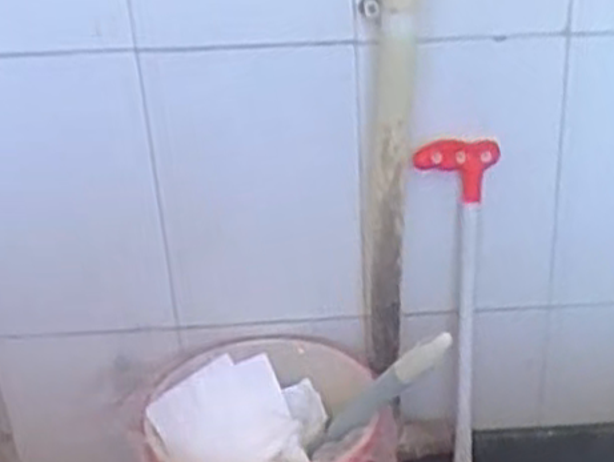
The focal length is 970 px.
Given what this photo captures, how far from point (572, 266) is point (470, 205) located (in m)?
0.145

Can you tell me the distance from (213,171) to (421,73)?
0.282m

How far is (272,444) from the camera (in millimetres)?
970

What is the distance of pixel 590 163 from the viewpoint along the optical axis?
0.950 m

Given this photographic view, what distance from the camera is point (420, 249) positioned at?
0.986 m

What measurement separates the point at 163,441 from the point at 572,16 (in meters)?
0.562

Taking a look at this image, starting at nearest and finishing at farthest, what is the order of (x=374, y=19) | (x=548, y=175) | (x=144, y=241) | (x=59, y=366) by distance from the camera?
(x=374, y=19) → (x=548, y=175) → (x=59, y=366) → (x=144, y=241)

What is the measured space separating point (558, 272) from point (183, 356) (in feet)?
1.324

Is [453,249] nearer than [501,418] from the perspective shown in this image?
Yes

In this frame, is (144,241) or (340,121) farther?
(144,241)

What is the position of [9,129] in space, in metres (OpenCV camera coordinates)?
(-0.325, -0.111, 1.113)

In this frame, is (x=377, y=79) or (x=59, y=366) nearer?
(x=377, y=79)

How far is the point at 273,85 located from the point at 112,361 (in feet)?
1.111

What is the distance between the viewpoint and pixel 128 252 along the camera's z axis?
1.219 metres

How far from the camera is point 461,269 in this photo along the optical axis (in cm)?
99.9

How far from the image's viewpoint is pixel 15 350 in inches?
42.00

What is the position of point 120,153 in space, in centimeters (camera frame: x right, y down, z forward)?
(-19.7, -8.2, 106.5)

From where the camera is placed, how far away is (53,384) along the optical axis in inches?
42.20

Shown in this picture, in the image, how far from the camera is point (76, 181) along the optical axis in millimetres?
1135

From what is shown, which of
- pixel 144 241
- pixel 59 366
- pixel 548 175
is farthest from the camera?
pixel 144 241

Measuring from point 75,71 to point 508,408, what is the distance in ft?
1.913

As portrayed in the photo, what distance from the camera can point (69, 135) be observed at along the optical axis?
1.052 metres

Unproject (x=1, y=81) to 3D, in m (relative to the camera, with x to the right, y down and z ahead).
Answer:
(-0.312, -0.153, 1.043)
